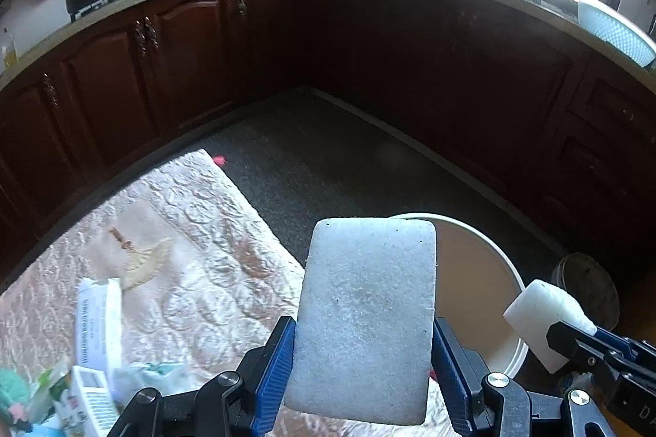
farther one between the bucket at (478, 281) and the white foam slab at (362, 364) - the bucket
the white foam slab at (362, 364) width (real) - 5.2 cm
